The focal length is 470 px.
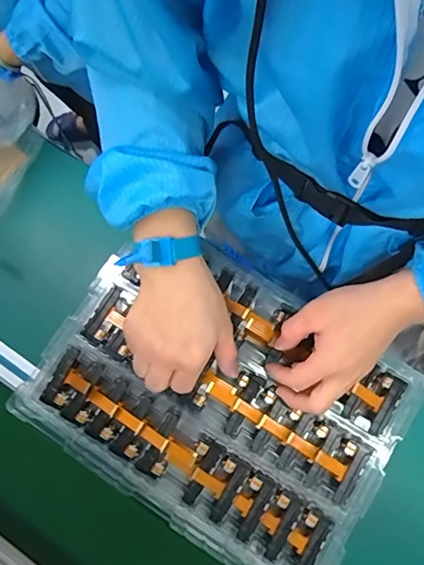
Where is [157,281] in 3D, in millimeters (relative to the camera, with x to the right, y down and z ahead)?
(-52, -1, 445)

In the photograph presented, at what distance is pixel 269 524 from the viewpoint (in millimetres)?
514

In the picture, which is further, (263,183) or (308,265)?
(308,265)

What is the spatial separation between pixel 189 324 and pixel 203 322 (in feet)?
0.05

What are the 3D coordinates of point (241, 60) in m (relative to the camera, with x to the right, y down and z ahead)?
(0.024, -0.178, 0.375)

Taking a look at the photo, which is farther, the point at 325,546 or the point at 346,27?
the point at 325,546

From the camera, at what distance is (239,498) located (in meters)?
0.51

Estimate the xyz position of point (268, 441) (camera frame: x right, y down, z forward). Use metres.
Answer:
(0.062, 0.173, 0.519)

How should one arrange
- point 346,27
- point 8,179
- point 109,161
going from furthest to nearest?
1. point 8,179
2. point 109,161
3. point 346,27

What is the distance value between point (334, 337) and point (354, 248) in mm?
98

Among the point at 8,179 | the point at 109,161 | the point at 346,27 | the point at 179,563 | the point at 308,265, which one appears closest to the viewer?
the point at 346,27

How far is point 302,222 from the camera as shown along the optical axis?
0.49 m

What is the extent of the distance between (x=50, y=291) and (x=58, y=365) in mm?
459

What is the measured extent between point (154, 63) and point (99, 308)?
0.927 feet

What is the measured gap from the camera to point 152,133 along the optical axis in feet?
1.42

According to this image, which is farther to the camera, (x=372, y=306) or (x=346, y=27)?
(x=372, y=306)

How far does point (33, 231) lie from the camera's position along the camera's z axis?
34.98 inches

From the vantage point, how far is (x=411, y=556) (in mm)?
667

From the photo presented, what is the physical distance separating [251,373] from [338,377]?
11.6 centimetres

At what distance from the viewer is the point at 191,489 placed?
0.50 m

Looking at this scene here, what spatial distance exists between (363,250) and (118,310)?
0.932 ft

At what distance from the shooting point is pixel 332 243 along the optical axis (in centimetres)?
50.7

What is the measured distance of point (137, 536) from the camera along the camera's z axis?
2.923 ft
